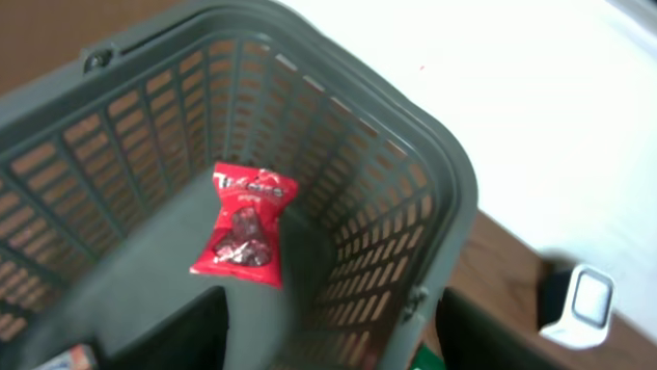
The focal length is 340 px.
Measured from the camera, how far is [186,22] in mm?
280

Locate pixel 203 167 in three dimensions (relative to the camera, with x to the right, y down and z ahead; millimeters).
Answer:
(-172, -24, 465)

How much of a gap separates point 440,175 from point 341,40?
36.8cm

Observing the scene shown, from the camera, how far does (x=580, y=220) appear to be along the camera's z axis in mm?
567

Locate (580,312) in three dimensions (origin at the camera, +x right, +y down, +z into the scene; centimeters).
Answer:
(41.5, 21.0, 54.8)

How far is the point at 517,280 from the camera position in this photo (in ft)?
2.033

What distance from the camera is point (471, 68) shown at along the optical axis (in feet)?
1.625

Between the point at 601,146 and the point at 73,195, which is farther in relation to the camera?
the point at 601,146

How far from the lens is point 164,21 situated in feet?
0.877

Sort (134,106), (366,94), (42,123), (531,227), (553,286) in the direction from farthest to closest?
(531,227), (553,286), (366,94), (134,106), (42,123)

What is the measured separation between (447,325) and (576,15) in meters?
0.466

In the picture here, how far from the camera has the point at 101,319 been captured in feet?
1.208

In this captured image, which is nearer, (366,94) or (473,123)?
(366,94)

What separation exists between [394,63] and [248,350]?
18.67 inches

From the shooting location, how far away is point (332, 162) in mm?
411

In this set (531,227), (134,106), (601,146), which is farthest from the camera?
(531,227)

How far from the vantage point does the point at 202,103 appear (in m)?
0.366

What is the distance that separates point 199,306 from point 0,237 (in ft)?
0.878

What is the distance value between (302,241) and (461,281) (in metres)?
0.294

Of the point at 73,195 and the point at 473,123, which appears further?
the point at 473,123

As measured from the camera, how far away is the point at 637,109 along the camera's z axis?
0.419m

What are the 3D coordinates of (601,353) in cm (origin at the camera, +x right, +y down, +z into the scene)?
(49.8, 30.8, 60.6)

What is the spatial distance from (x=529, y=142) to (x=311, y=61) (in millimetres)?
387
